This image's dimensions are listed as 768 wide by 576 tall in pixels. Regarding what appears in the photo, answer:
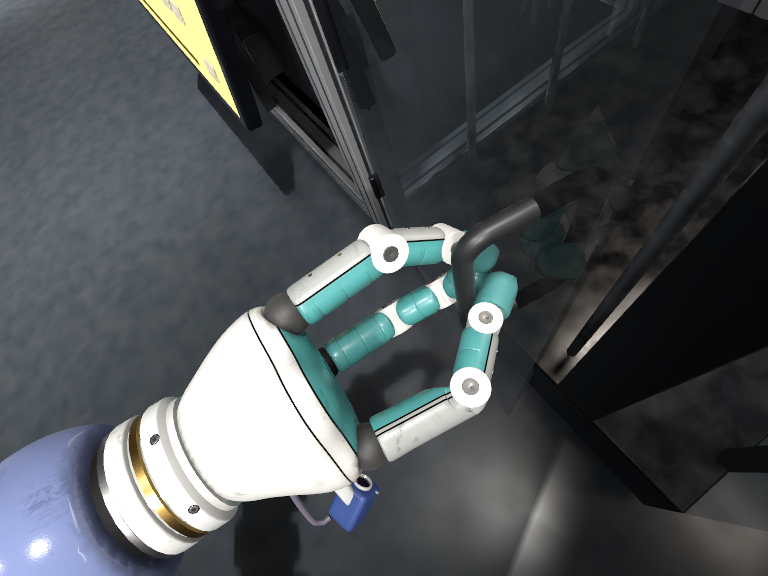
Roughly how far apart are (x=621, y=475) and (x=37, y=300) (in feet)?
4.372

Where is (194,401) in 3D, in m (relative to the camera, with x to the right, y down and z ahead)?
(-0.074, 0.044, 0.156)

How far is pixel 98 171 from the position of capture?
3.911ft

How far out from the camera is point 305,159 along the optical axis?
1.030 meters

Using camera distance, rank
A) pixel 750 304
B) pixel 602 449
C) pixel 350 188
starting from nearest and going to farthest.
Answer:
pixel 750 304 → pixel 602 449 → pixel 350 188

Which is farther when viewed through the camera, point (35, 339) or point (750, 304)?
point (35, 339)

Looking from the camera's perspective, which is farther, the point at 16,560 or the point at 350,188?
the point at 350,188

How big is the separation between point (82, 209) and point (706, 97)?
1.481 m

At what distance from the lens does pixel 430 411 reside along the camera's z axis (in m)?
0.167

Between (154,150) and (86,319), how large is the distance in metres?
0.525

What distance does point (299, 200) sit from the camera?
0.978 m

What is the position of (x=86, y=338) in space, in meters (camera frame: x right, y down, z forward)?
(-0.703, 0.119, 0.945)

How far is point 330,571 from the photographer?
2.115 feet

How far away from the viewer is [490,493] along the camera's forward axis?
2.104ft

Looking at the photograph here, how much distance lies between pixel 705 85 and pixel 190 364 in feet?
3.635

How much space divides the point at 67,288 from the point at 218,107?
64.9 centimetres

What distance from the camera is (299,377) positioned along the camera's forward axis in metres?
0.146

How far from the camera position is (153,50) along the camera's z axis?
1402 mm

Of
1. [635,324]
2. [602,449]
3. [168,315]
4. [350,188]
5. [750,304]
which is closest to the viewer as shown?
[750,304]

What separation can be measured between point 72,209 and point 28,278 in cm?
22.2

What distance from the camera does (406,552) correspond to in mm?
633

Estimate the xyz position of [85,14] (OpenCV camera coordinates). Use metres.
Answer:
(-1.213, -1.111, 1.625)

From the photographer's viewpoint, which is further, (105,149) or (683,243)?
(105,149)
